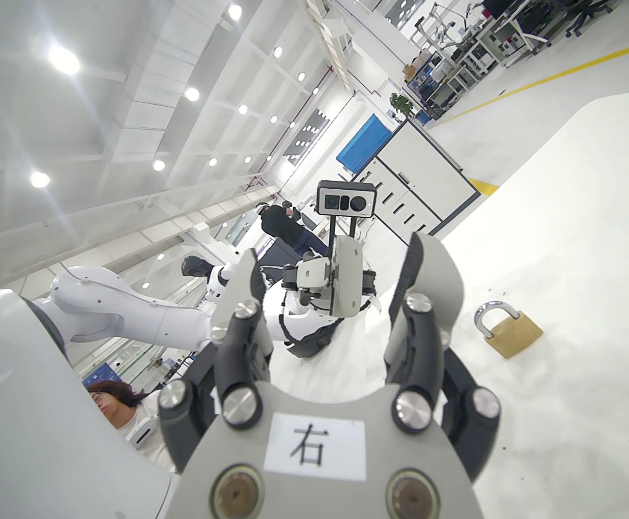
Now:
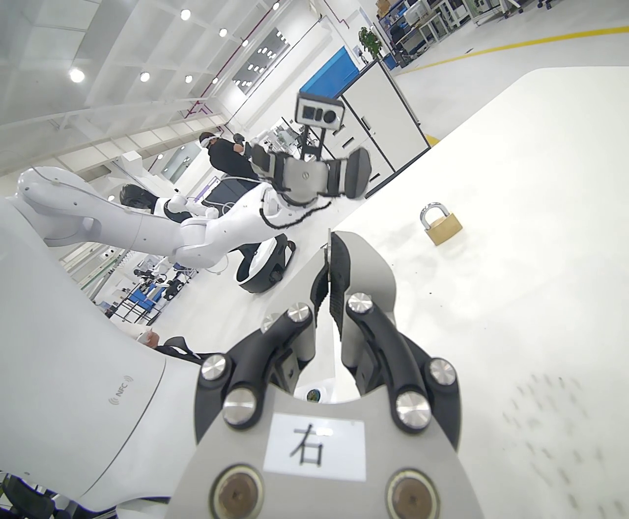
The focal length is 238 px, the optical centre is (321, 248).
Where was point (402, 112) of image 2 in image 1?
[443, 162]
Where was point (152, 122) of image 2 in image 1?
[216, 197]
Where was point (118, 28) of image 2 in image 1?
[188, 127]
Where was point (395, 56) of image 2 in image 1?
[427, 111]
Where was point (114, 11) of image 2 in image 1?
[184, 114]
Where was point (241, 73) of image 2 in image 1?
[290, 149]
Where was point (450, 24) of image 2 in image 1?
[478, 72]
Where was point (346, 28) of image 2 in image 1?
[378, 97]
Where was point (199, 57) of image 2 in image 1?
[254, 142]
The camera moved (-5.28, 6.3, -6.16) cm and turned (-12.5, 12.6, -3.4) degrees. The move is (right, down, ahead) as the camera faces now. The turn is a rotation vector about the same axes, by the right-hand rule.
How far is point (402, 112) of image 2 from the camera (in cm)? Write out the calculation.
In image 1: (443, 162)
Lens distortion: small
Corrected for the turn = (443, 162) rotated by (12.5, -12.6, 3.4) degrees = (398, 115)
Parallax in x = 398 − 402 = -4 px, too small to triangulate
Depth by eye ≈ 192.0 cm
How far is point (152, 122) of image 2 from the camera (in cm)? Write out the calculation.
In image 1: (216, 197)
Lens distortion: too large to triangulate
Depth by eye ≈ 473.4 cm
